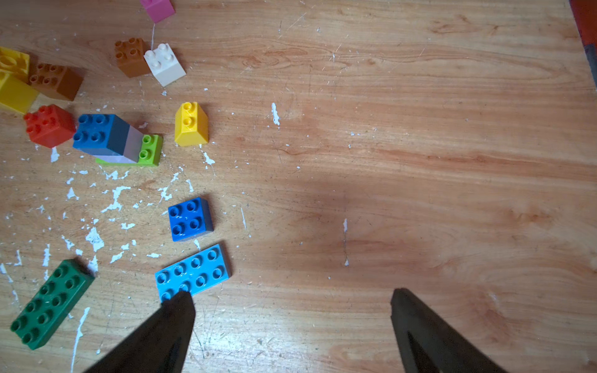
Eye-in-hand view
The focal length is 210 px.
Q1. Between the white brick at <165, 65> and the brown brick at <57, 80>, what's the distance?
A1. Around 4.9 in

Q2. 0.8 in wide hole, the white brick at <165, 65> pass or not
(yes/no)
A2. No

